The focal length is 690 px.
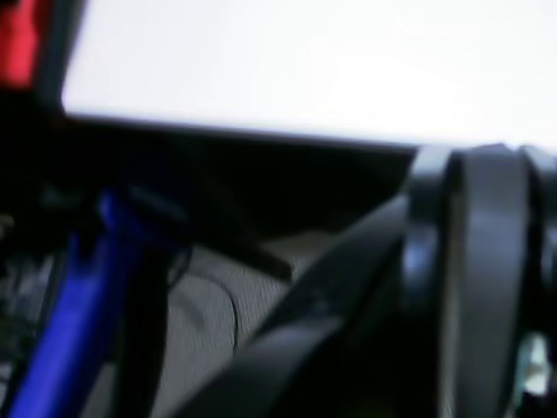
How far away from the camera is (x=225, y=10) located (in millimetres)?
230

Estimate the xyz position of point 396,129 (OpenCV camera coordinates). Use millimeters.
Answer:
(33, -22, 195)

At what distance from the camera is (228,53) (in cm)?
22.5

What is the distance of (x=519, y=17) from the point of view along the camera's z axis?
7.40 inches

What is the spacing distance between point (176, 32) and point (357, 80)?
6.3 cm

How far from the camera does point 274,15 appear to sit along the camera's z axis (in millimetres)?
222

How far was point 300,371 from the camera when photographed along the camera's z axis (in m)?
0.075

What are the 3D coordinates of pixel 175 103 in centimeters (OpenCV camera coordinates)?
(-2.9, -3.2, 22.8)

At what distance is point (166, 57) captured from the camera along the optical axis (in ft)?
0.769

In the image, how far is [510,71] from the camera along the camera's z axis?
18.4 cm

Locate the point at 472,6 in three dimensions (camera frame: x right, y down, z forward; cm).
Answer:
(5.5, -5.9, 19.5)

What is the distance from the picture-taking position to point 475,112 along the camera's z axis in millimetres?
186

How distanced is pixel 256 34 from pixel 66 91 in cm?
6.6

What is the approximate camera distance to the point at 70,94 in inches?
9.79
